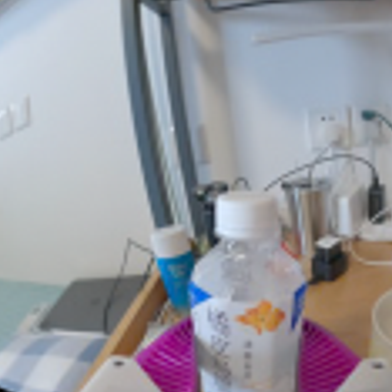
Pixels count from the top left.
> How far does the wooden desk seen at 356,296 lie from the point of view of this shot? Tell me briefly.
Maybe 12.7in.
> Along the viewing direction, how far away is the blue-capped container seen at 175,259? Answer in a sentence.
I'd estimate 13.8in.
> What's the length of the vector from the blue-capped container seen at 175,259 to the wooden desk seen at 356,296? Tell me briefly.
Just about 9.4in.
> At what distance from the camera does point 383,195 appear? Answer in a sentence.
The depth is 16.8in.
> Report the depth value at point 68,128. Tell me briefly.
Around 26.5in.
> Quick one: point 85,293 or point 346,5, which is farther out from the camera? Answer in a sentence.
That would be point 85,293.
